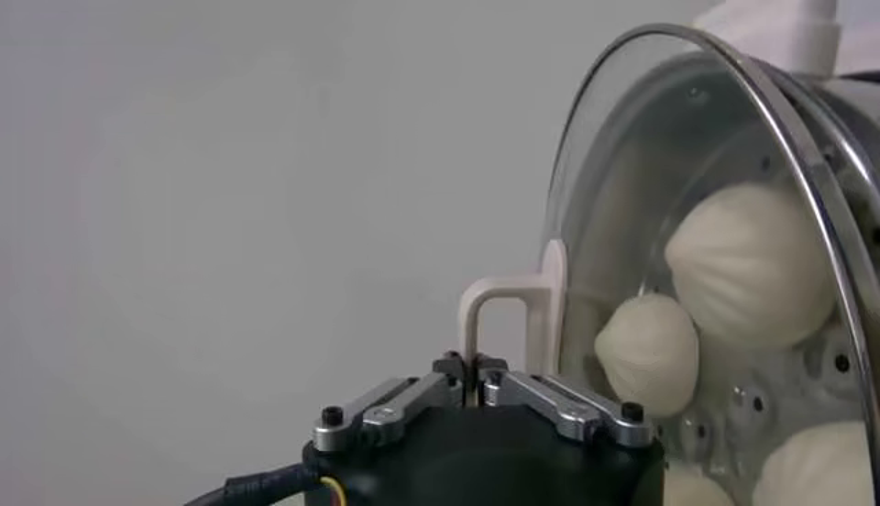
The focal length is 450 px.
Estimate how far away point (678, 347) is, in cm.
26.2
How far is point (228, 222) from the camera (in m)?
0.546
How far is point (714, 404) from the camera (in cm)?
25.3
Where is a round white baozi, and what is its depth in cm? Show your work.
Pixel: (646, 341)
Opposite edges: (627, 302), (677, 410)
Span in the image = √((677 − 627)² + (410 − 302)²) = 119 px
Actual span ≈ 7.0 cm
Depth = focal length × actual span / span in the image = 450 × 7.0 / 119 = 26.5 cm
